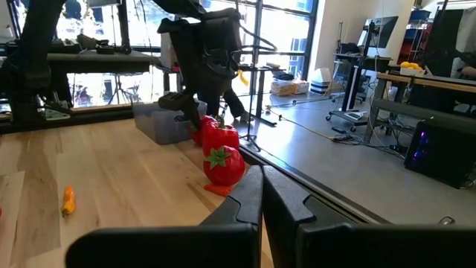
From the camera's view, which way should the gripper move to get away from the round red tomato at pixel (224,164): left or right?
right
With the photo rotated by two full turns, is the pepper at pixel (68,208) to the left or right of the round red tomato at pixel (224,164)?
left
